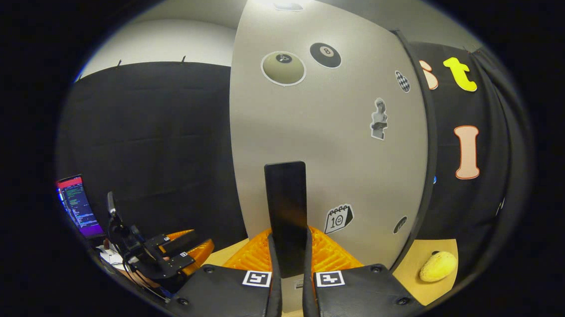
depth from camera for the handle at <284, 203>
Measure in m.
about 0.117 metres
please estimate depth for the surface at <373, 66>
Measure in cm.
about 16.3 centimetres
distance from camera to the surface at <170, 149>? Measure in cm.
about 56.5 centimetres
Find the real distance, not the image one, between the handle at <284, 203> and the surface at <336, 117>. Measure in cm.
about 11.2 centimetres
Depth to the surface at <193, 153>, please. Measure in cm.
about 64.1 centimetres
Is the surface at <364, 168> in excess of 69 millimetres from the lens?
yes
